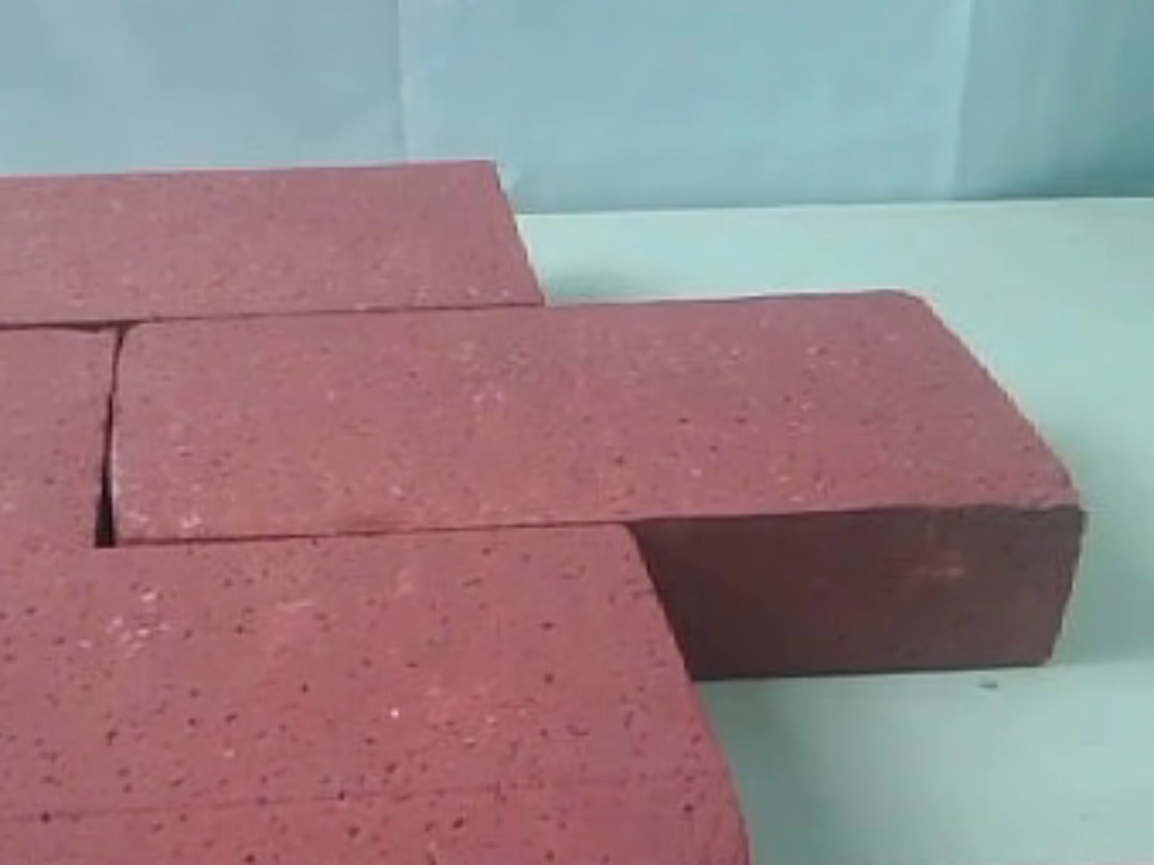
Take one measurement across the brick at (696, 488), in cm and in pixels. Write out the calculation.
True size ≈ 22.9 cm
Opposite edges: (114, 509), (1063, 476)
Size in pixels = √((1063 - 114)² + (509 - 476)²) = 950 px
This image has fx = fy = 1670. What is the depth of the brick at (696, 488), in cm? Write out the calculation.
Distance from the camera = focal length × true size / size in pixels = 1670 × 22.9 / 950 = 40.3 cm
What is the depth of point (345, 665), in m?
0.349
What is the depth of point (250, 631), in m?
0.359
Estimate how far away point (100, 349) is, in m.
0.474
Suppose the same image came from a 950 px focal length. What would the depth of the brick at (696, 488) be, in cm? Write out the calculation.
Distance from the camera = focal length × true size / size in pixels = 950 × 22.9 / 950 = 22.9 cm
